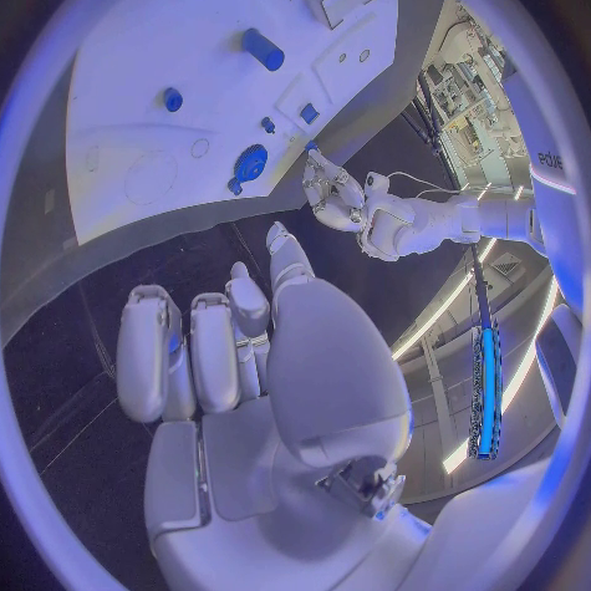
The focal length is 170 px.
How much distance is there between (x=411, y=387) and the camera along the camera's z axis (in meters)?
2.197

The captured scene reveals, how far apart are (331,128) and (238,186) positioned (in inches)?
9.89

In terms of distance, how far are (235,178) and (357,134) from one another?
1.457ft

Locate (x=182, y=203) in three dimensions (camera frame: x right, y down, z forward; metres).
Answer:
(-0.166, -0.109, 0.198)

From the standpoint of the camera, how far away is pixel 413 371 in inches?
88.32

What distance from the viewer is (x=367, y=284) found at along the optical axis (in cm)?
105.3

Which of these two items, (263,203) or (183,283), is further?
(183,283)

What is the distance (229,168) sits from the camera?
22.1 centimetres

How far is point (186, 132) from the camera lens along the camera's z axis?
116 millimetres

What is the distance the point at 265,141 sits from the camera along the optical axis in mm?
225

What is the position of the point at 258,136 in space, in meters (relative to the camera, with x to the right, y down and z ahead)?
(-0.054, -0.190, 0.202)

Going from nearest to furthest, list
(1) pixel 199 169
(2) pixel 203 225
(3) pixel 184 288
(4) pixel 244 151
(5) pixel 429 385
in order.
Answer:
(1) pixel 199 169
(4) pixel 244 151
(2) pixel 203 225
(3) pixel 184 288
(5) pixel 429 385

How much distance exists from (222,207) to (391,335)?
1.294 m

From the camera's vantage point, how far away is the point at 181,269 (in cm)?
65.8

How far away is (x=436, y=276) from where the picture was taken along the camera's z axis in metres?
1.058

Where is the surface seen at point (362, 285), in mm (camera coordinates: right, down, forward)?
(441, -52, 1053)

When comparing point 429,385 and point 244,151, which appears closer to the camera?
point 244,151

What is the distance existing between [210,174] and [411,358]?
3085 mm

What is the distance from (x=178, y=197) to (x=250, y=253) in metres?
0.795

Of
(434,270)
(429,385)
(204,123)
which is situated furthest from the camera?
(429,385)

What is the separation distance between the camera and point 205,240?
77.9cm

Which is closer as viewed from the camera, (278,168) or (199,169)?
(199,169)

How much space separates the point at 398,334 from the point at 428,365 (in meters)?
1.593
